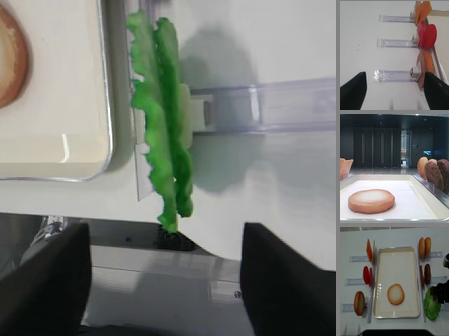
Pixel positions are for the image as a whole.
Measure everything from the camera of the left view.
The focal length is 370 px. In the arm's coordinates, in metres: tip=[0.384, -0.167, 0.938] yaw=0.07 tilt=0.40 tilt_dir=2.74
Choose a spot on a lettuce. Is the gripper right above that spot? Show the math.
Lettuce: pixel (164, 122)
Going straight down, the gripper lands at: (242, 165)
Gap right in the picture ≈ -0.016 m
Gap up in the picture ≈ 0.037 m
Picture right, in the arm's axes = (cos(yaw), sin(yaw)) = (cos(0.07), sin(0.07)) = (0.998, 0.070)
Picture up, in the arm's axes = (-sin(yaw), cos(yaw)) = (-0.070, 0.998)
Move = gap right × picture right + gap up × picture up = -0.016 × (0.998, 0.070) + 0.037 × (-0.070, 0.998) = (-0.019, 0.036) m
New position = tip + move = (0.384, -0.167) + (-0.019, 0.036) = (0.365, -0.131) m
Length of the move = √((-0.019)² + 0.036²) = 0.041 m
Lined up (within 0.02 m)? 0.041 ≥ 0.02, so no
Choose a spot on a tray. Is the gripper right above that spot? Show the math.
Tray: pixel (84, 163)
Going straight down, the gripper lands at: (242, 165)
Gap right in the picture ≈ -0.129 m
Gap up in the picture ≈ -0.007 m
Picture right, in the arm's axes = (cos(yaw), sin(yaw)) = (cos(0.07), sin(0.07)) = (0.998, 0.070)
Picture up, in the arm's axes = (-sin(yaw), cos(yaw)) = (-0.070, 0.998)
Move = gap right × picture right + gap up × picture up = -0.129 × (0.998, 0.070) + (-0.007) × (-0.070, 0.998) = (-0.128, -0.016) m
New position = tip + move = (0.384, -0.167) + (-0.128, -0.016) = (0.256, -0.183) m
Length of the move = √((-0.128)² + (-0.016)²) = 0.129 m
Lined up (within 0.02 m)? 0.129 ≥ 0.02, so no
